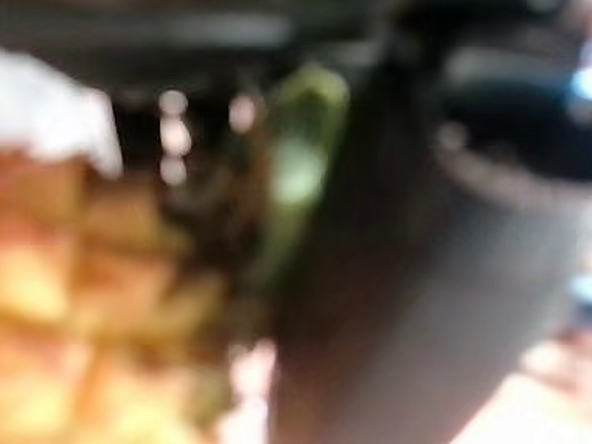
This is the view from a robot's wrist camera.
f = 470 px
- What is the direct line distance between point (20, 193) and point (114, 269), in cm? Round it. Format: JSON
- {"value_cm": 2}
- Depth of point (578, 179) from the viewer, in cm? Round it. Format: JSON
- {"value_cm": 5}
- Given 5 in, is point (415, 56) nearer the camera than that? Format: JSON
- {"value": true}
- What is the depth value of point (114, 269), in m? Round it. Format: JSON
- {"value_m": 0.07}
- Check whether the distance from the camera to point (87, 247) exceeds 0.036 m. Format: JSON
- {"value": true}
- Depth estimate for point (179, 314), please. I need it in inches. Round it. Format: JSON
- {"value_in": 3}
